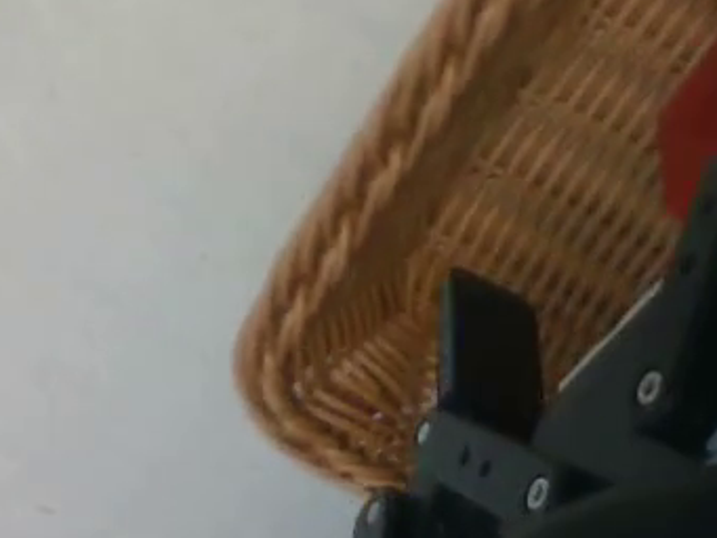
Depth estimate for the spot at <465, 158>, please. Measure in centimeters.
33.9
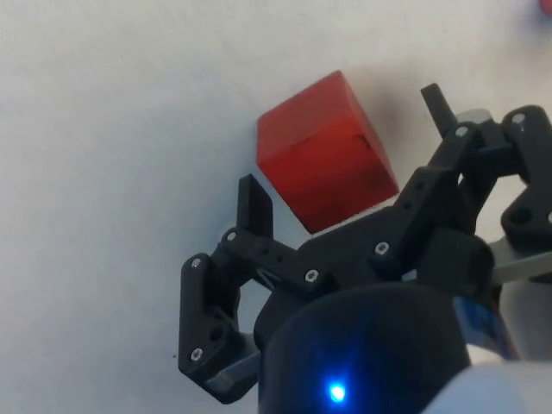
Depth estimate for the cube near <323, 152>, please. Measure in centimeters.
22.9
